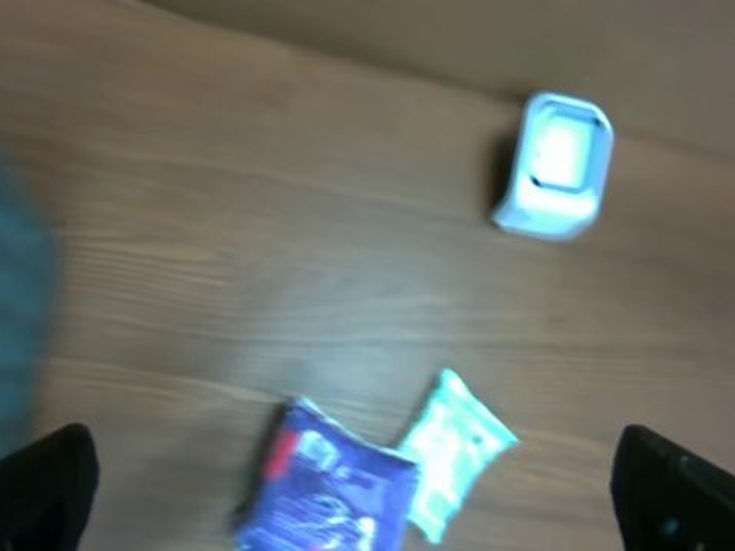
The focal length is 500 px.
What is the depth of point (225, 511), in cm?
43.3
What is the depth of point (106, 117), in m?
0.492
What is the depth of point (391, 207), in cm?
52.8
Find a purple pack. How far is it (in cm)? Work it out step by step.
Position in the image: (336, 495)
Endpoints: (263, 470), (404, 526)
Span in pixels = sqrt((404 - 263)^2 + (526 - 470)^2) = 152 px
Actual span: about 12.0 cm
Distance from the camera = focal length * actual span / span in pixels = 500 * 12.0 / 152 = 39.5 cm
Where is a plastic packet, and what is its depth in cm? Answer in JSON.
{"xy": [458, 436], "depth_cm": 45.9}
